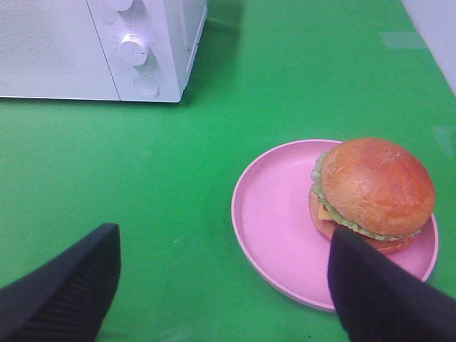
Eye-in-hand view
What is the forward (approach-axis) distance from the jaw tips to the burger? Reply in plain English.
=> The forward offset of the burger from the gripper's fingertips along the gripper's axis is 0.176 metres.
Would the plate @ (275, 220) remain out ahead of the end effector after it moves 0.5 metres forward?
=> no
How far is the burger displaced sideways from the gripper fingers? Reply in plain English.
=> The TCP must translate sideways to align with the burger, by 0.128 metres to the right.
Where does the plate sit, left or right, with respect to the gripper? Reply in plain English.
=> Horizontally, the plate is offset from the gripper to the right.
